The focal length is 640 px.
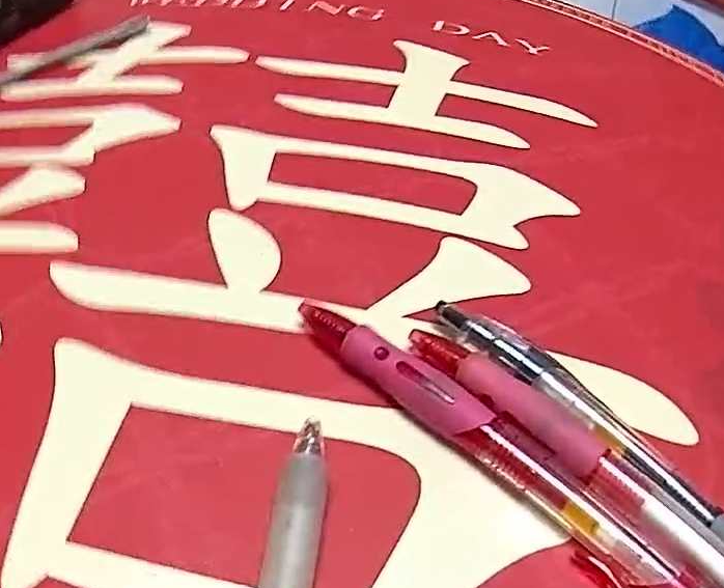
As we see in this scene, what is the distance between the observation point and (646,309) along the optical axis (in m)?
0.19

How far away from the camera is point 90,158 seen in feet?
0.73

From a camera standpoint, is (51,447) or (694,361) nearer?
(51,447)

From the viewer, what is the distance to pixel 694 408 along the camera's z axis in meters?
0.16

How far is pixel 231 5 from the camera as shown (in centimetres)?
35.2

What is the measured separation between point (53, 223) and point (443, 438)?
14.1 centimetres

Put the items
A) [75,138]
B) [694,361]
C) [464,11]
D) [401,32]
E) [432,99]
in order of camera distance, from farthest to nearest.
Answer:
[464,11] > [401,32] > [432,99] > [75,138] > [694,361]

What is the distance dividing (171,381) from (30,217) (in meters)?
0.09

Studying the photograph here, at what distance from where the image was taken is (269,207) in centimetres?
20.2

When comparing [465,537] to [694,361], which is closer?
[465,537]

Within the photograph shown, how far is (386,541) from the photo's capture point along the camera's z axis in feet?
0.41

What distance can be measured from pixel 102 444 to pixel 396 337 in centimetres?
7.9

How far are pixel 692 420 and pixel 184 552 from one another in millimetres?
138

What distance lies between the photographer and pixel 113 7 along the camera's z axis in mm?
357

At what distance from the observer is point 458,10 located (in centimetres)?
37.0

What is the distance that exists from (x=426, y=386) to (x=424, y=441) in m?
0.01

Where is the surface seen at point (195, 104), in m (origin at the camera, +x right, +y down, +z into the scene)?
(-0.064, -0.081, 0.253)

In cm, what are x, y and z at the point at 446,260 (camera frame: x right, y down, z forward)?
(2.5, -1.1, 19.1)

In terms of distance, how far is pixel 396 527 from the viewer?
128mm

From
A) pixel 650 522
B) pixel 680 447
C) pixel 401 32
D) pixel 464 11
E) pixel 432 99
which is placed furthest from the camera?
pixel 464 11

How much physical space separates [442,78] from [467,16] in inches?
4.26

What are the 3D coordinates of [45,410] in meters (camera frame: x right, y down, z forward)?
(-0.077, 0.026, 0.140)

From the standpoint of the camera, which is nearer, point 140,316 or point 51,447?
point 51,447
